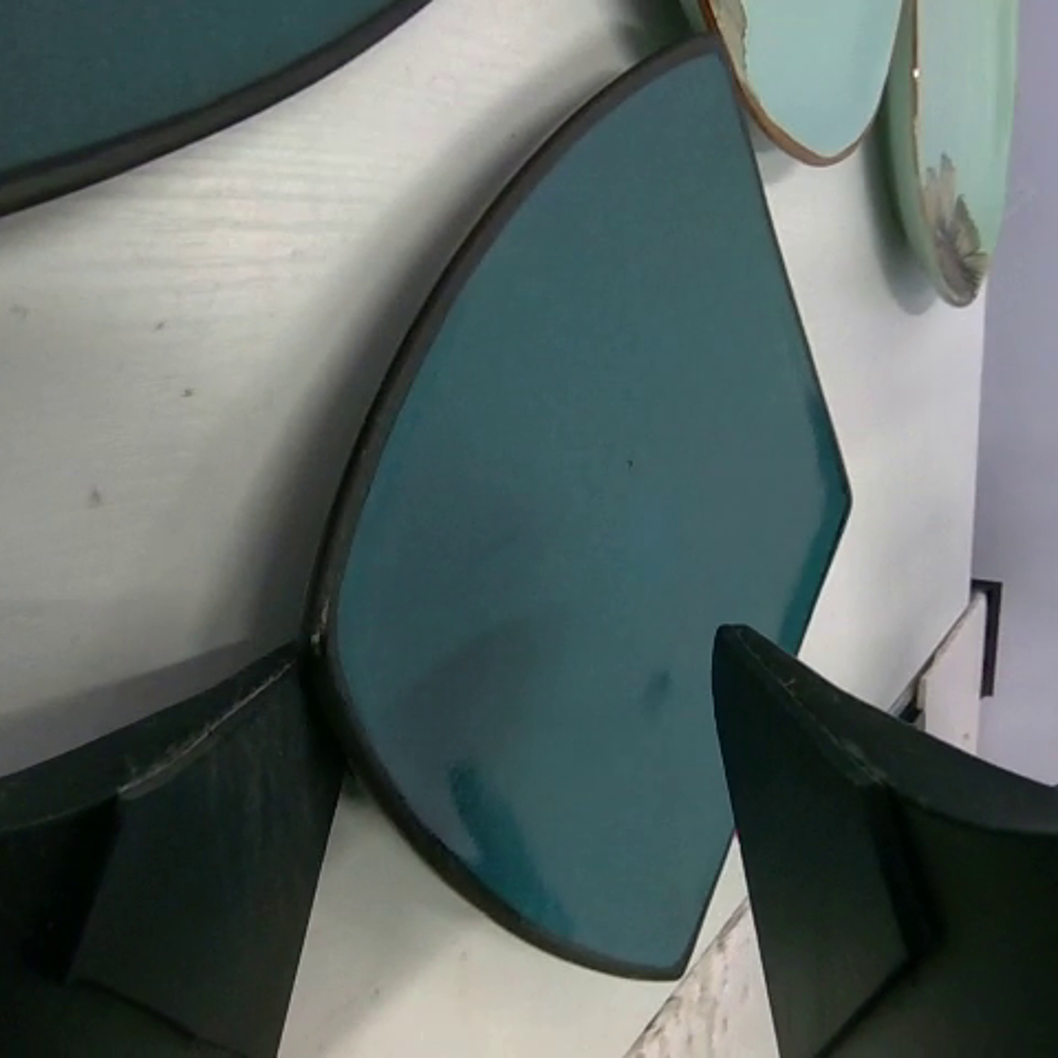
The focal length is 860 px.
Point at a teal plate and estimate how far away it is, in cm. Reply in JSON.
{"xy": [596, 474], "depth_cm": 18.9}
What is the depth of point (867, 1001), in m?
0.07
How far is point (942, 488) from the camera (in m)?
0.51
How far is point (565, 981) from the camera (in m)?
0.22
